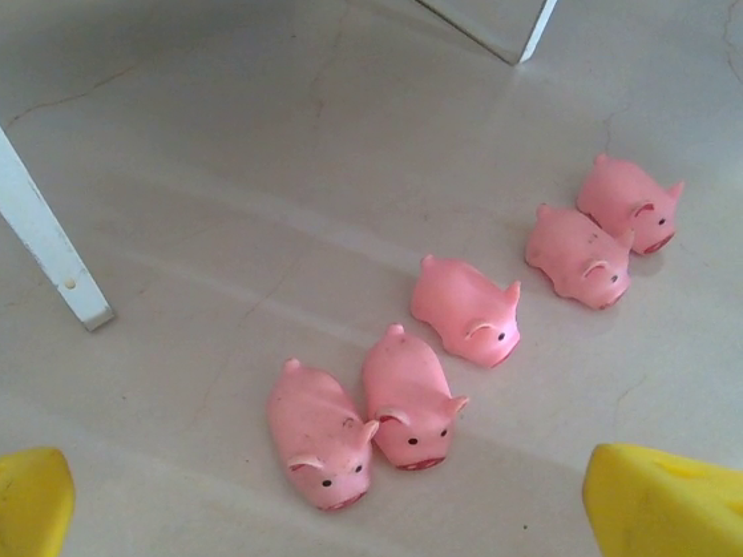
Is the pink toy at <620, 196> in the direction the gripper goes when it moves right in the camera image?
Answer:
yes
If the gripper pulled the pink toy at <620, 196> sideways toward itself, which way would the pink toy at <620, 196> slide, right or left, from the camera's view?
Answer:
left
